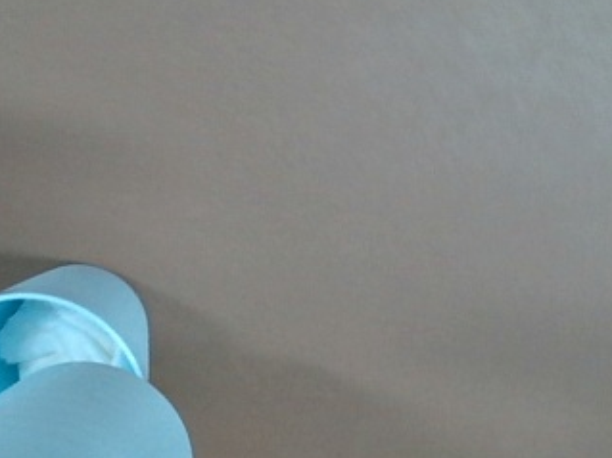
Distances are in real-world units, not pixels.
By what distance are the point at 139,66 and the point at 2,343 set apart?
4.79 inches

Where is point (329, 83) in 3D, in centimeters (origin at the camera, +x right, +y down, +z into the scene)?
(0.8, -5.7, 30.2)

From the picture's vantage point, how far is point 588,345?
12.93 inches

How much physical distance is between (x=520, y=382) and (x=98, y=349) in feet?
0.599

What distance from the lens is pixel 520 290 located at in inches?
12.68

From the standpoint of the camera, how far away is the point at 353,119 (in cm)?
30.5

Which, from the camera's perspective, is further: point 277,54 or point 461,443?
point 461,443

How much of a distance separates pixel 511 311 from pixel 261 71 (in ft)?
0.475

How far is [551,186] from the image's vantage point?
31.5cm

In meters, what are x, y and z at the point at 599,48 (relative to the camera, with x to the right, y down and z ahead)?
(0.112, -0.069, 0.306)

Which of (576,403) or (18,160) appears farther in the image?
(576,403)

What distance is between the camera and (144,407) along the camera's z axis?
0.162 metres

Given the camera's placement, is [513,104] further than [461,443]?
No

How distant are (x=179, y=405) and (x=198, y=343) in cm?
3.0

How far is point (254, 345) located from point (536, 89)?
0.154 m

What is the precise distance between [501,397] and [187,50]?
0.652ft

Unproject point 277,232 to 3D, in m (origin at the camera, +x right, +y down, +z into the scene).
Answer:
(-0.013, 0.002, 0.311)

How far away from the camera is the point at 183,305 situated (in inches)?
12.35

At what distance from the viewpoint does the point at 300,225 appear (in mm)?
311

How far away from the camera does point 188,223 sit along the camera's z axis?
30.8 centimetres

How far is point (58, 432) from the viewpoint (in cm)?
13.3
